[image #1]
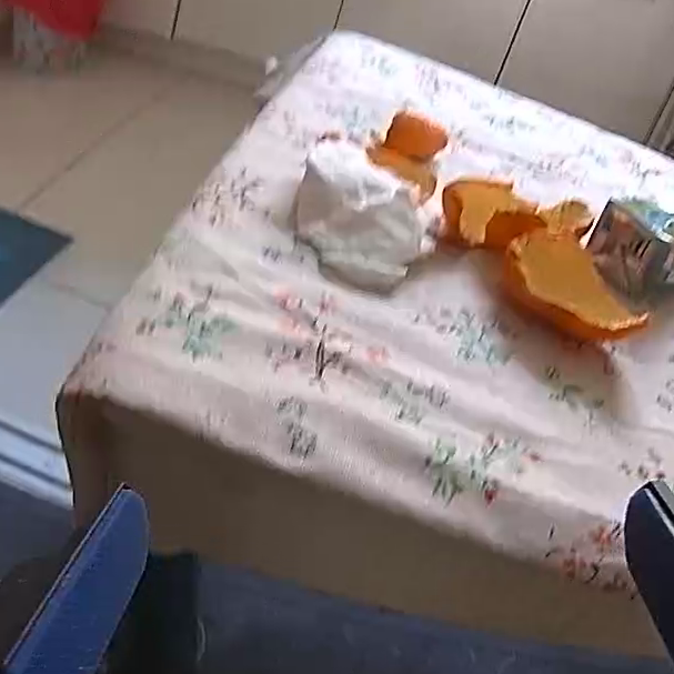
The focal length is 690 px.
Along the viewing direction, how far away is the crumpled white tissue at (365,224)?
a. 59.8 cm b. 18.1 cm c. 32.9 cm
c
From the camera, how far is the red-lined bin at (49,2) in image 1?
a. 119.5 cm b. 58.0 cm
a
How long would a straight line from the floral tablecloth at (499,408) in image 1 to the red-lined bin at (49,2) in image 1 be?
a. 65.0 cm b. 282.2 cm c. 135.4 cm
c
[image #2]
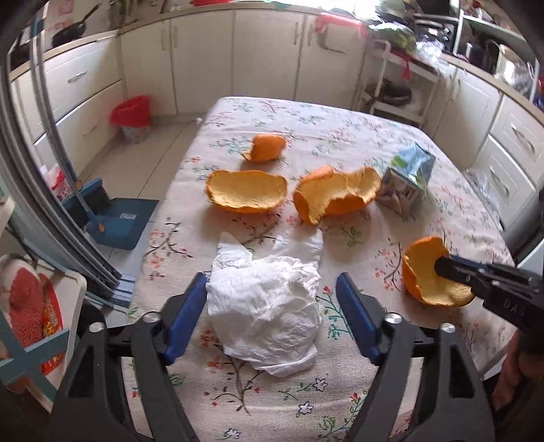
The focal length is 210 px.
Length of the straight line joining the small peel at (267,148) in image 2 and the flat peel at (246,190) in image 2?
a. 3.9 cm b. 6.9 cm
b
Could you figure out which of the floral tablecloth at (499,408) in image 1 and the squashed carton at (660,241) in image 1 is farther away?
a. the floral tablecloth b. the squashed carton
b
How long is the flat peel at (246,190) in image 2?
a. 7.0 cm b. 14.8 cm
a
